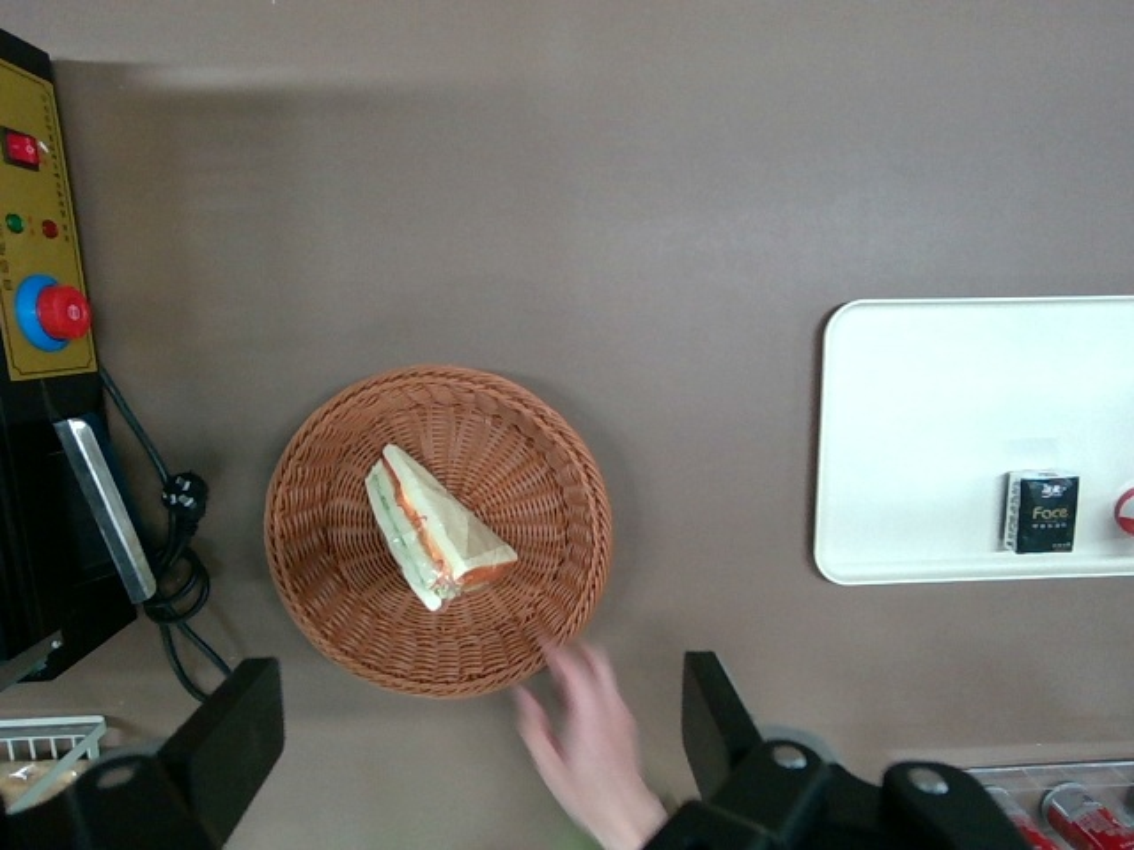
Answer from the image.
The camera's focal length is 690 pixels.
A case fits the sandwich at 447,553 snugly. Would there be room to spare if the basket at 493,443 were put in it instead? no
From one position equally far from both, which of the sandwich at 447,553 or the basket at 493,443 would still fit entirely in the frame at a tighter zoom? the sandwich
